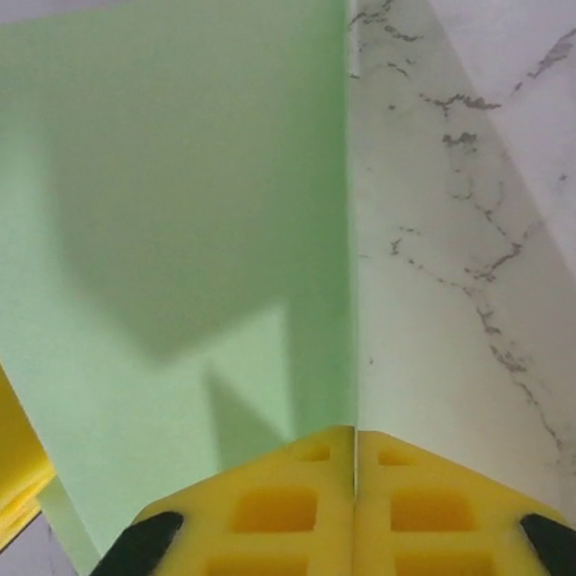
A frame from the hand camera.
up-down alignment to the green wing at column 158, row 216, tool frame: 3.3cm up
fingers to the green wing at column 158, row 216 forward along the gripper's pointing direction: 3.0cm
the green wing at column 158, row 216 lateral position vs fingertips: 3.9cm left
